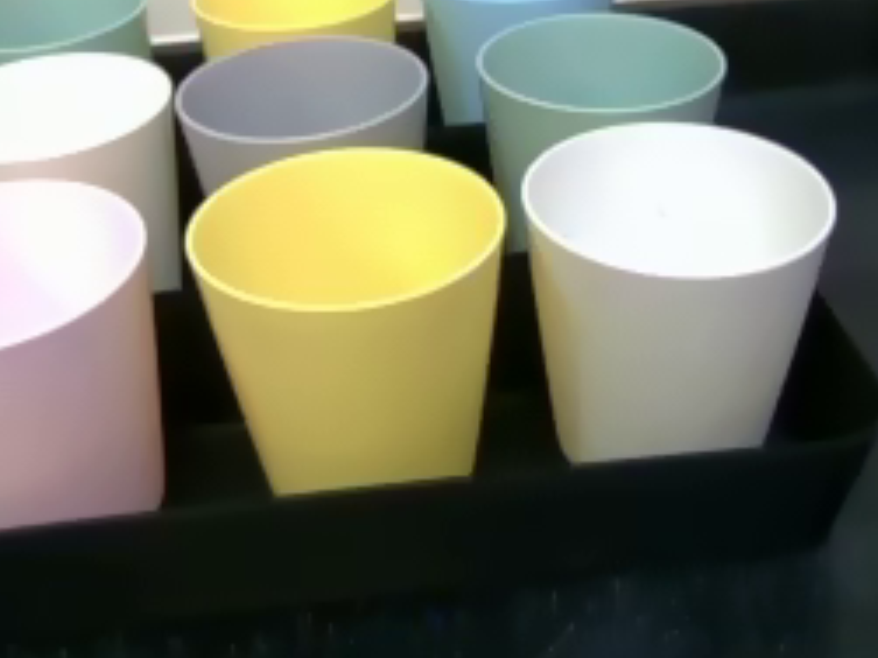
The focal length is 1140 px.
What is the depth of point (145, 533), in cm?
26.1
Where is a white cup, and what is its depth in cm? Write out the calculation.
Location: (683, 211)
Endpoints: (672, 124), (701, 448)
Size in the image = √((701 − 672)² + (448 − 124)²) = 325 px
True size ≈ 8.4 cm
Distance = focal length × true size / size in the image = 1140 × 8.4 / 325 = 29.5 cm
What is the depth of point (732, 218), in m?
0.30
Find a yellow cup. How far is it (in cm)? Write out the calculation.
Location: (348, 236)
Endpoints: (335, 153), (372, 484)
Size in the image = √((372 − 335)² + (484 − 153)²) = 333 px
True size ≈ 8.5 cm
Distance = focal length × true size / size in the image = 1140 × 8.5 / 333 = 29.1 cm
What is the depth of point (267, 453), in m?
0.28
